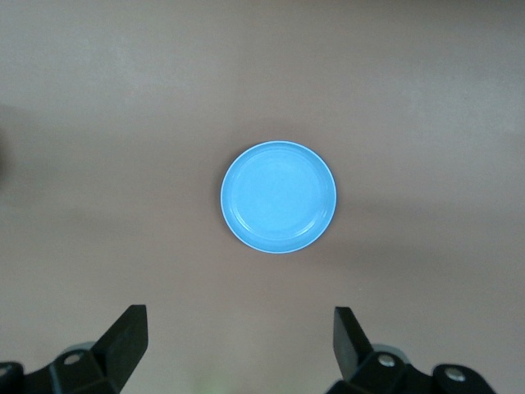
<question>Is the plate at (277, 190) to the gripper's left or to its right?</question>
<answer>With respect to the fingers, the plate at (277, 190) is located on the right.</answer>
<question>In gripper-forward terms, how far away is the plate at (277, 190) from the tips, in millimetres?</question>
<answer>Along the tool axis, the plate at (277, 190) sits beyond the tool tip by 400mm.</answer>
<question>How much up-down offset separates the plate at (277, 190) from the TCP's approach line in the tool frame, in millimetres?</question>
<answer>According to the wrist camera, the plate at (277, 190) sits relative to the claw's center line at 27mm up.</answer>
